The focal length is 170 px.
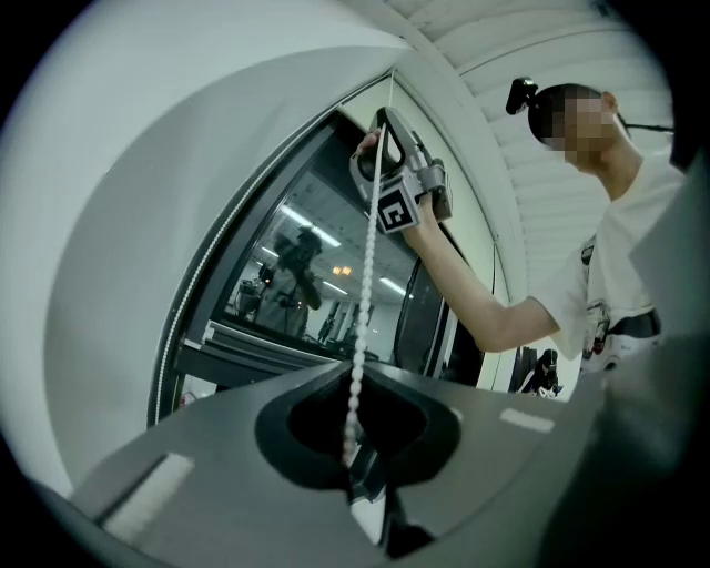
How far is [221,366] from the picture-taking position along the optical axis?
0.25 m

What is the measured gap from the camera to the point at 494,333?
0.750 ft

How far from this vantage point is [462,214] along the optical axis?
79.6 centimetres

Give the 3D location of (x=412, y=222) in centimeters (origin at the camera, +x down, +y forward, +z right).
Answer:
(-7.2, 18.9, 7.1)

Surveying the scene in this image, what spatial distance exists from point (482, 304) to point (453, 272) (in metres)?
0.07

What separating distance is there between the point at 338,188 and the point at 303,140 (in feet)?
0.53

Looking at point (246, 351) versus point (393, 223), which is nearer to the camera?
point (393, 223)

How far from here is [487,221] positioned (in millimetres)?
1216

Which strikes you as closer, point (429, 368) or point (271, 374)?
point (271, 374)

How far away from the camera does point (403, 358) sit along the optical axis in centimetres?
57.0

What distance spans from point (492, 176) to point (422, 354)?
52.58 inches

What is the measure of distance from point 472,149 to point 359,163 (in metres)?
1.24

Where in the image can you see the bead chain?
[365,292]

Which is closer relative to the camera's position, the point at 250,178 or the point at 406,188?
the point at 406,188

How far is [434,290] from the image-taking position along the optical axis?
27.71 inches

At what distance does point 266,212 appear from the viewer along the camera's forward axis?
30.4 cm

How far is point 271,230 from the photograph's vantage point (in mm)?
338

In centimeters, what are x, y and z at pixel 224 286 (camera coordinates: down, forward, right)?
(0.8, 26.4, -23.4)
